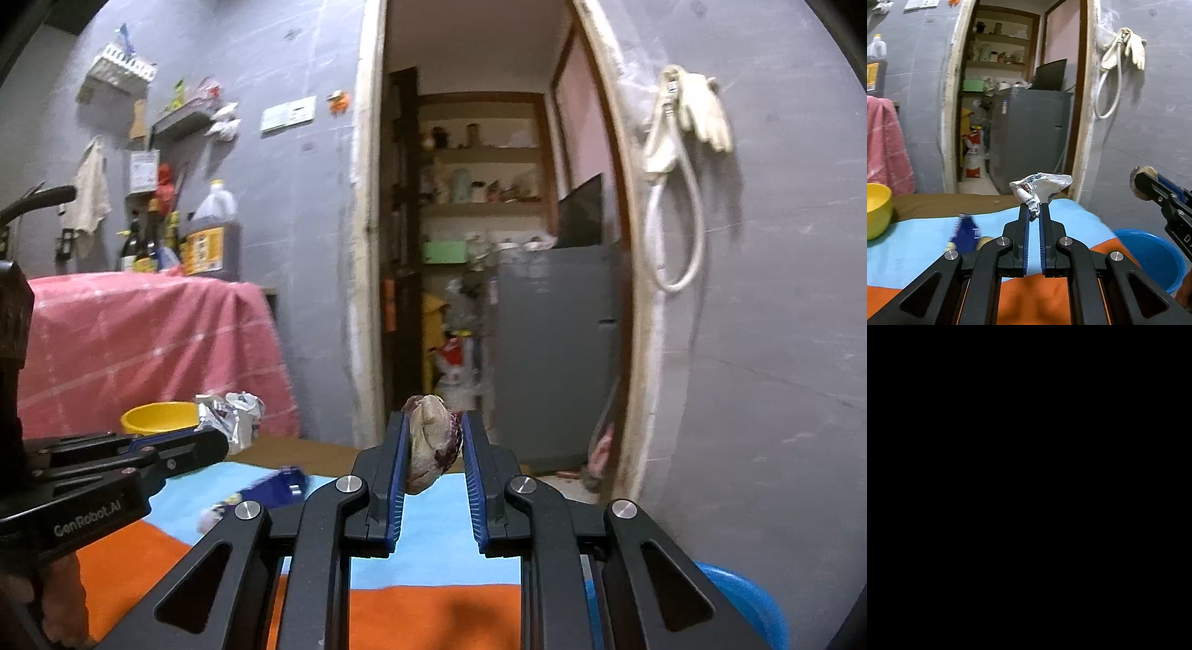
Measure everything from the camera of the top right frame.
The estimated depth of the blue packet @ <966, 235> from the camera is 0.218 metres.
The estimated depth of the spot at pixel <894, 194> from the camera is 0.442 metres.
The estimated depth of the blue bucket @ <1153, 254> from the camera is 0.341 metres.
